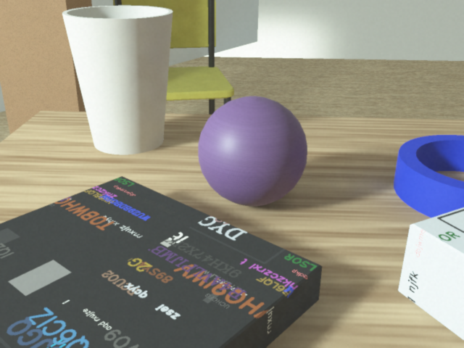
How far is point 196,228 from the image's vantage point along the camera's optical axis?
0.250 meters

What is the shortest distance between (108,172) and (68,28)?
0.345 ft

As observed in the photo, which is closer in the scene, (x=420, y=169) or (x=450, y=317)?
(x=450, y=317)

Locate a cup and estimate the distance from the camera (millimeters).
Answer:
(122, 73), 355 millimeters

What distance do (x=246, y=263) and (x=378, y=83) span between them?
383.8 centimetres

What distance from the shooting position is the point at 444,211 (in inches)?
11.62

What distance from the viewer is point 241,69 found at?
13.770 feet

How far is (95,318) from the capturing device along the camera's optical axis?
189mm

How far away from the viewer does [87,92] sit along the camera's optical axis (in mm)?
371

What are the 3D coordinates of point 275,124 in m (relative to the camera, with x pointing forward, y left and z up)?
(0.279, -0.024, 0.028)

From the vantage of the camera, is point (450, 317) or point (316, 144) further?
point (316, 144)

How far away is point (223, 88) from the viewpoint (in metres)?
1.890

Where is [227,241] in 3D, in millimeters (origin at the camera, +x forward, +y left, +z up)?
(240, 2, -32)

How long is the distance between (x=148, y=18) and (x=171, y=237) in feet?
0.569

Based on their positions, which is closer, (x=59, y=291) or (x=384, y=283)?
(x=59, y=291)

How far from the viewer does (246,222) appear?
0.971ft

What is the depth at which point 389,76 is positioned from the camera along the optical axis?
4016 millimetres
